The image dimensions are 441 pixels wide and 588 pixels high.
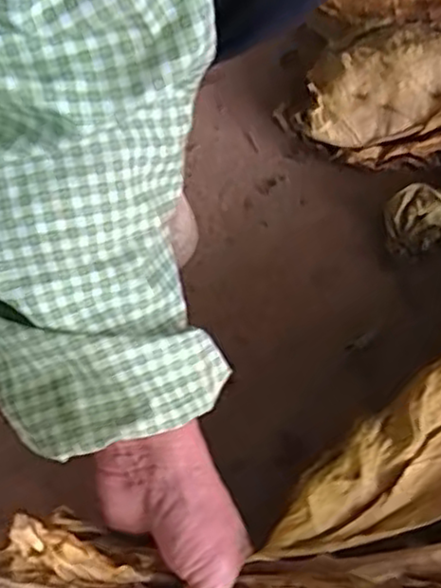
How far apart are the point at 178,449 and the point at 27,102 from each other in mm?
161

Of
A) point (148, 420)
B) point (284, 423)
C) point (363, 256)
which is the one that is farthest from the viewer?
point (363, 256)

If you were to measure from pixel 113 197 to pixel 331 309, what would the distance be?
269mm

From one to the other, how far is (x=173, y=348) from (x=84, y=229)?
0.06 metres

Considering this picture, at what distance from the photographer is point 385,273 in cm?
56.2

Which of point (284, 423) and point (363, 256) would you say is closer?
point (284, 423)

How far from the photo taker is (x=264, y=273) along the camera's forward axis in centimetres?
56.7

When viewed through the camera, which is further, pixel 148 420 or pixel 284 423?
pixel 284 423

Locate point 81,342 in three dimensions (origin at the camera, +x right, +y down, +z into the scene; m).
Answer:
(-0.060, 0.022, 0.309)

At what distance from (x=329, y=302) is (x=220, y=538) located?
0.26 meters

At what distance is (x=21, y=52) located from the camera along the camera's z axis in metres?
0.28

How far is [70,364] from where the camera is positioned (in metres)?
0.32

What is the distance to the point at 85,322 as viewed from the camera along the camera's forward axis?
1.032 ft

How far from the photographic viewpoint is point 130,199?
32.2 cm

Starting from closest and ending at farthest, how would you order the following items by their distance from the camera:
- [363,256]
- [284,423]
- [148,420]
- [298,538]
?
[148,420]
[298,538]
[284,423]
[363,256]

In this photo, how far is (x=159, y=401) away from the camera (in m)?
0.31

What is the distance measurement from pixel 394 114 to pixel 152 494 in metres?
0.40

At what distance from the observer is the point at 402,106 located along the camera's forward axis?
23.43 inches

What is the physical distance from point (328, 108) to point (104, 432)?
381 millimetres

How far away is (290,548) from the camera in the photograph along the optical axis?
348mm

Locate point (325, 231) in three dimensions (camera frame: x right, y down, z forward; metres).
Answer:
(0.086, -0.048, 0.585)

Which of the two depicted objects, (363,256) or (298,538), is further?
(363,256)

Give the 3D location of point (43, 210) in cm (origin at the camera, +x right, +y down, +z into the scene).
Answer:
(-7.3, -3.3, 30.5)
